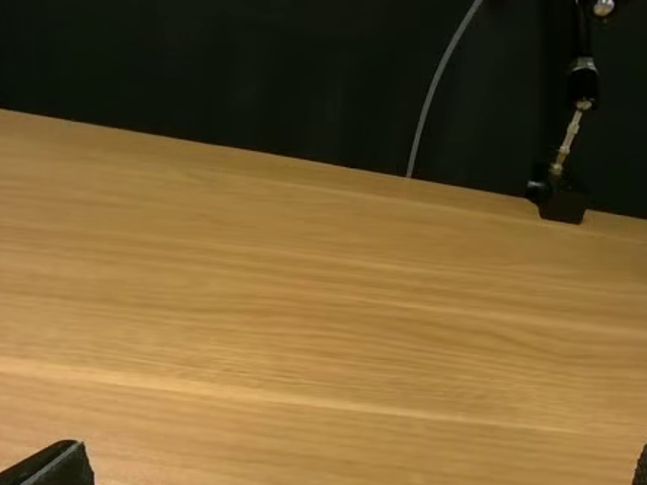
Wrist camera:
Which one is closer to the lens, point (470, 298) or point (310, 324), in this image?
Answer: Point (310, 324).
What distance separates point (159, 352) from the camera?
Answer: 0.327 m.
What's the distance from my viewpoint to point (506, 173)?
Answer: 0.682 m.
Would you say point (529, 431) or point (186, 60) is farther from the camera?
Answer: Point (186, 60).
